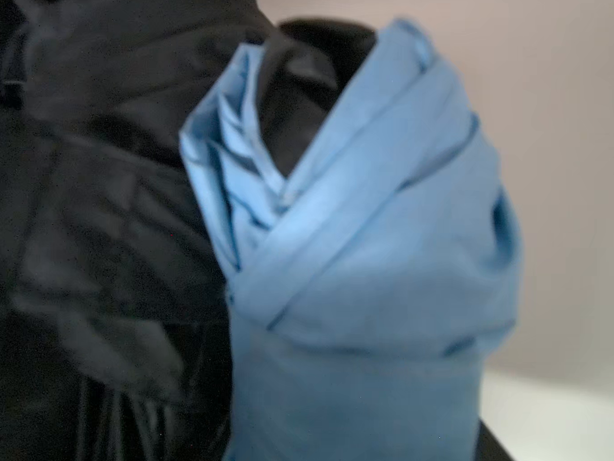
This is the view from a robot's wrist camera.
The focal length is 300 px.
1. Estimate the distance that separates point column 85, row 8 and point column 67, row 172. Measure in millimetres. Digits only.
33
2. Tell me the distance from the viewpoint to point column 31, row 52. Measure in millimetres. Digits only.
70
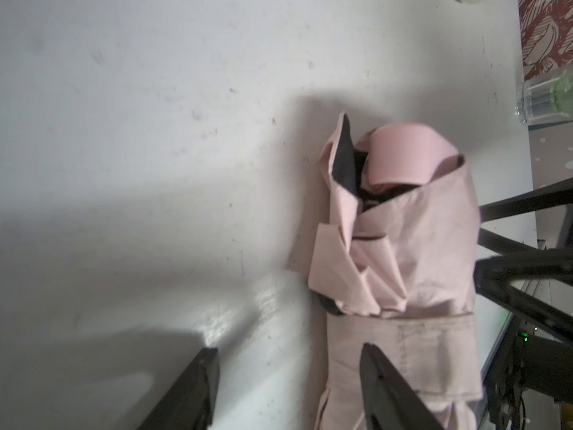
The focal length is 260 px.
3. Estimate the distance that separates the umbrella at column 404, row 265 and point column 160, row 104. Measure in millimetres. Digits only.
107
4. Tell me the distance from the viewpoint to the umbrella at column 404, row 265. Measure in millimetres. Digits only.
103
